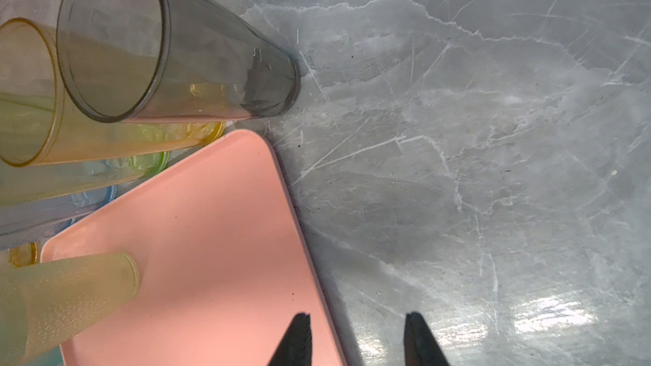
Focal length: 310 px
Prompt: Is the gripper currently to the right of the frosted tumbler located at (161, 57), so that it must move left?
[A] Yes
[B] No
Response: [A] Yes

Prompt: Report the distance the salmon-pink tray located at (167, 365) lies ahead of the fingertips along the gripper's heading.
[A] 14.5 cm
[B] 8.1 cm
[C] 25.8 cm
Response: [A] 14.5 cm

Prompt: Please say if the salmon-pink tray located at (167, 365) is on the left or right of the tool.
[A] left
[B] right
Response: [A] left

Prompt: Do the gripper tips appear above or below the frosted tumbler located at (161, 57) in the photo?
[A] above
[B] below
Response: [B] below

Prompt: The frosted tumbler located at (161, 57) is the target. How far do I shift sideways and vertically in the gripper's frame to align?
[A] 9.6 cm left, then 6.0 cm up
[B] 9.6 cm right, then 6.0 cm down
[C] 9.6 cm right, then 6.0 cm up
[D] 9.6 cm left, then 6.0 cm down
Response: [A] 9.6 cm left, then 6.0 cm up

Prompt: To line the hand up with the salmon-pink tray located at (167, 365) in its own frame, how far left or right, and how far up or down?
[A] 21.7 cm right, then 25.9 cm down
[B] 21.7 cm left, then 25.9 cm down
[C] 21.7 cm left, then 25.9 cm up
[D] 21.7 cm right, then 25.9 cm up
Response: [B] 21.7 cm left, then 25.9 cm down

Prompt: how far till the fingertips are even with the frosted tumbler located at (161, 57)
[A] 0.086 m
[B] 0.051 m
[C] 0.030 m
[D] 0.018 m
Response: [A] 0.086 m

